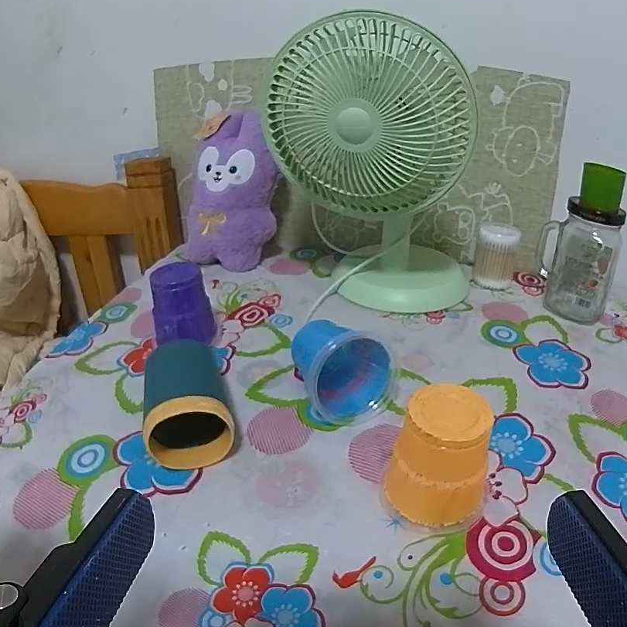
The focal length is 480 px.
<question>If the fluffy purple bunny toy were tagged 'small' and the orange plastic cup at column 437, row 469 tagged 'large', would the tags be wrong?
A) no
B) yes</question>
<answer>B</answer>
<question>If a lidar swept both from the same distance, which of the fluffy purple bunny toy or the orange plastic cup at column 437, row 469 would it hit with fewer beams?
A) the fluffy purple bunny toy
B) the orange plastic cup</question>
<answer>B</answer>
<question>If the fluffy purple bunny toy is struck on the side facing away from the blue cup at column 363, row 361, which way does it get knocked from the camera's view, right or left?
A) right
B) left</question>
<answer>A</answer>
<question>Imagine arms parked at each side of the frame. Which arm, right or left, would need to stretch more to reach the purple cup at column 179, row 298?
A) right
B) left</question>
<answer>A</answer>
<question>To drag the orange plastic cup at column 437, row 469 away from the centre of the photo, which way should it be pulled, left or right?
A) right
B) left</question>
<answer>A</answer>
<question>Does the left side of the frame lie nearer to the orange plastic cup at column 437, row 469 than the right side does?
A) yes
B) no</question>
<answer>B</answer>
